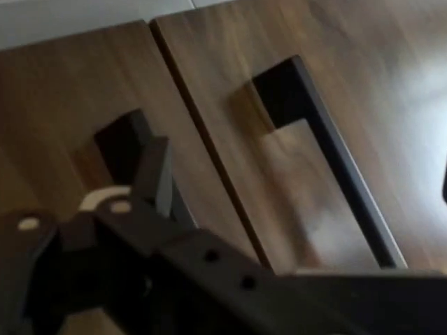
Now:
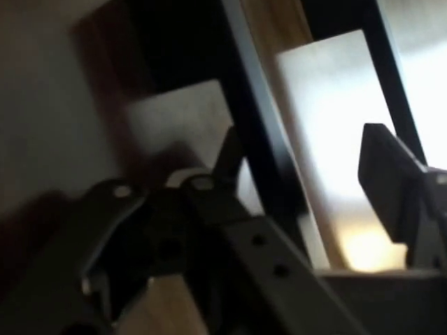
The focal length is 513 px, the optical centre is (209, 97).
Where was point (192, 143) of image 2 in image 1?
hidden
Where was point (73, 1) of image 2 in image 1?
[56, 151]
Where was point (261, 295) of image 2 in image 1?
on the gripper
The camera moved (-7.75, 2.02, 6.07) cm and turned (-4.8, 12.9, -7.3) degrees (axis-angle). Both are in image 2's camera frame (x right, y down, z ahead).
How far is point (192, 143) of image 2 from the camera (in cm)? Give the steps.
Match in image 1: hidden, so can't triangulate
Depth by eye ≈ 16.3 cm
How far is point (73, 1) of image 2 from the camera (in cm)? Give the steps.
Match in image 1: (56, 151)
Lens distortion: small
Corrected for the turn = (56, 151) rotated by (4.8, -12.9, 7.3) degrees = (-84, 81)
Disparity in x = -84 − 73 = -157 px
Pixels from centre = -84 − 209 = -293 px
Depth = (focal length × move right − pixels from centre × move ahead) / disparity = (513 × (-7.75) − (-293) × 6.07) / (-157) = (-3975.75 − (-1778.51)) / (-157) = -2197.24 / (-157) = 14.0 cm
